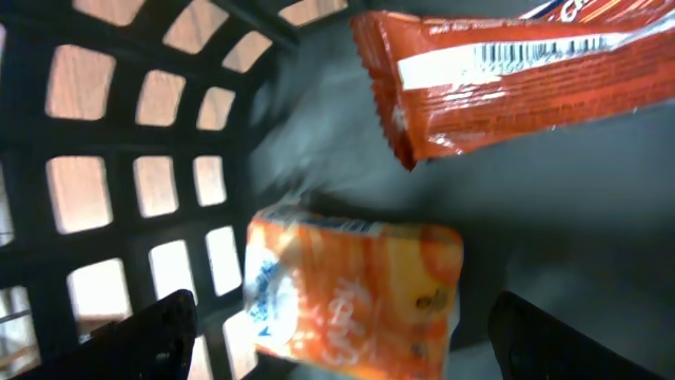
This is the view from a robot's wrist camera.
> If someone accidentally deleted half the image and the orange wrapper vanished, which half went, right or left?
Right
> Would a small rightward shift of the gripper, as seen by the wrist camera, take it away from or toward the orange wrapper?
Toward
